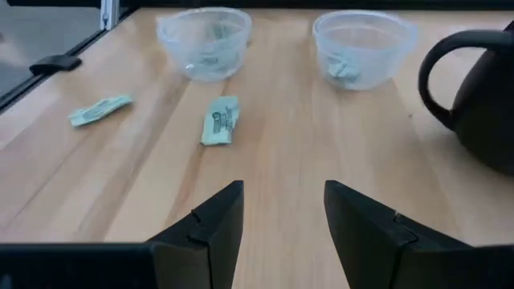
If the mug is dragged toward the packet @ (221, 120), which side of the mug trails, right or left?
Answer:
Right.
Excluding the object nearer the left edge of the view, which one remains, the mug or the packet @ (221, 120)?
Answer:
The mug.
